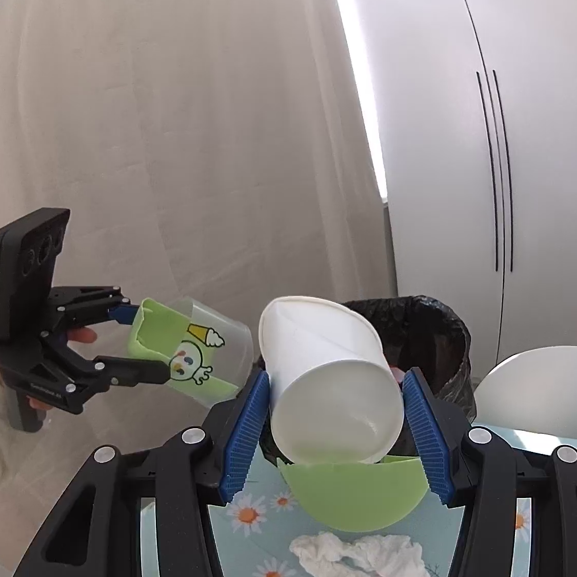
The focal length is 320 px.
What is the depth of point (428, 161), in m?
1.131
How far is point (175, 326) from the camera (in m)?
0.206
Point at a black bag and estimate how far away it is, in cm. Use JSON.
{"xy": [422, 334], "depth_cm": 40.3}
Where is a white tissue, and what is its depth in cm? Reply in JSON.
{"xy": [391, 558], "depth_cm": 24.8}
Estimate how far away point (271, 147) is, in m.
0.764
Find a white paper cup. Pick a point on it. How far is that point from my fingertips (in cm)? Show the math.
Where the fingertips would meet: at (334, 383), depth ≈ 12.9 cm
White paper cup: at (337, 408), depth ≈ 11.1 cm
Ahead = object depth − fingertip depth = 11.1 − 12.9 = -1.8 cm
Right of the fingertips ≈ 0.1 cm
Down from the fingertips ≈ 0.4 cm
Total distance = √(ahead² + right² + down²) = √((-1.8)² + 0.1² + 0.4²) = 1.8 cm
